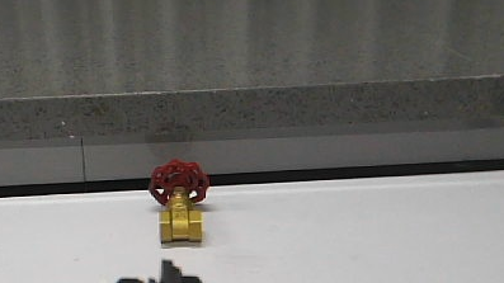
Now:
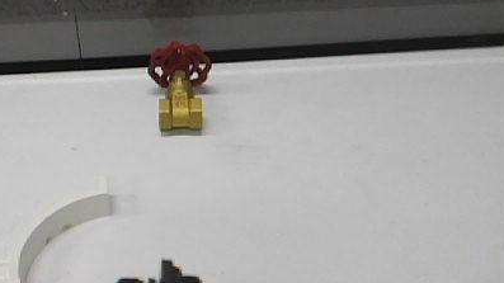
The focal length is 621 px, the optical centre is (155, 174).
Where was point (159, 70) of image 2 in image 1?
[160, 189]
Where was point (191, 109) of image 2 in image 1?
[190, 220]
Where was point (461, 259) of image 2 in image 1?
out of view
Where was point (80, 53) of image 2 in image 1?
[85, 177]
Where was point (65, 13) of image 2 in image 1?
[72, 136]
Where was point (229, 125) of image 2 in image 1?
[228, 237]
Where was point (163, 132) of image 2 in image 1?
[163, 244]
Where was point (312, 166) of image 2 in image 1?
[312, 274]
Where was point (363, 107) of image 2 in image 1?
[358, 221]
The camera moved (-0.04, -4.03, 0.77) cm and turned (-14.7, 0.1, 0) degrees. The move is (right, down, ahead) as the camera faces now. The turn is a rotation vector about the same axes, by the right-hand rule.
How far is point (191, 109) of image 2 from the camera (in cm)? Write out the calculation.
Same point in image 1: (190, 220)
Lens distortion: small
With the camera's turn undone = (190, 220) rotated by (14.7, -0.1, 0) degrees = (189, 59)
Disparity in y = 59 - 109 = -50 px
Pixels from centre = 59 - 174 = -115 px
Depth = (focal length * move down - pixels from centre * move ahead) / disparity = (621 * (-4.03) - (-115) * 0.77) / (-50) = (-2502.63 - (-88.55)) / (-50) = -2414.08 / (-50) = 48.3 cm
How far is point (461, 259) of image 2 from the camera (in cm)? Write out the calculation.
Same point in image 1: out of view, so can't triangulate
Estimated depth ≈ 37.9 cm
